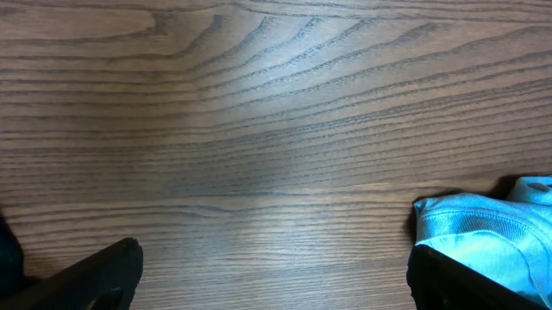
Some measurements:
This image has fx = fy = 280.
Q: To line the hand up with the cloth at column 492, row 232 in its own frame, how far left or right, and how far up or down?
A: The gripper should go 16.6 cm right and 7.6 cm down.
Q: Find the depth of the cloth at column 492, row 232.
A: Approximately 21.4 cm.
